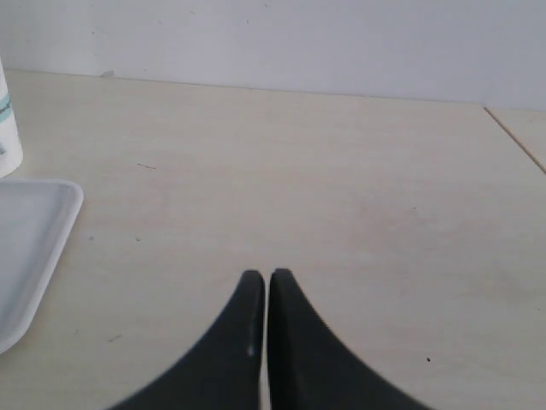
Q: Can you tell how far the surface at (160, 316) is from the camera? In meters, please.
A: roughly 0.312 metres
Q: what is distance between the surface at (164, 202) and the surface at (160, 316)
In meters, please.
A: roughly 0.139 metres
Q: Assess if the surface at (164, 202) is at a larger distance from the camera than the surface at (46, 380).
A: yes
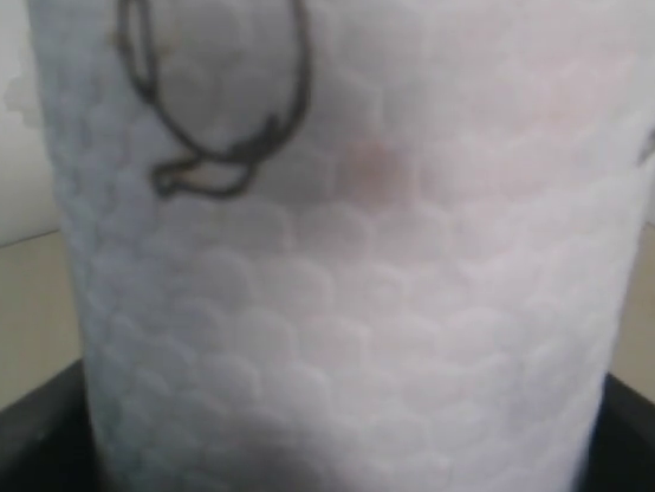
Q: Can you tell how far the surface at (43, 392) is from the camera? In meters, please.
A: roughly 0.100 metres
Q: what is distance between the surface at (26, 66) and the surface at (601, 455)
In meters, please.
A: roughly 0.577 metres
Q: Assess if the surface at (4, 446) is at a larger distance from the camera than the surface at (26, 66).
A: no
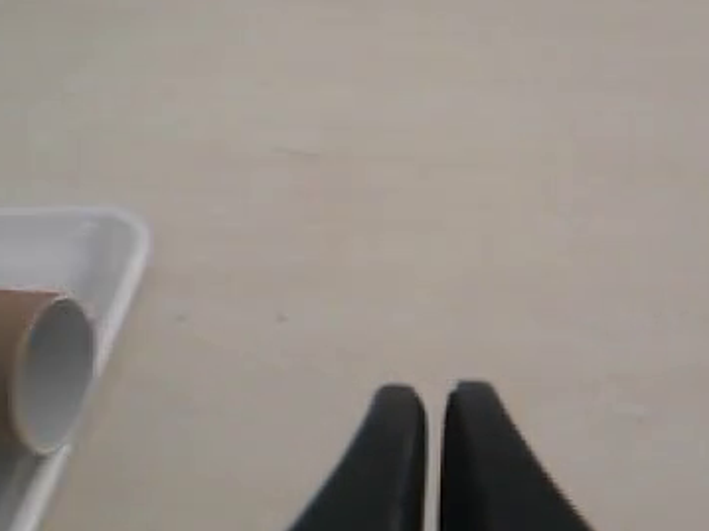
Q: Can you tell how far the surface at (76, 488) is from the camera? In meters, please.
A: roughly 0.334 metres
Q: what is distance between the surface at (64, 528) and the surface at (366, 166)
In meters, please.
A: roughly 0.218 metres
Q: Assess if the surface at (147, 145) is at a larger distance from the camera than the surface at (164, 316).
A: yes
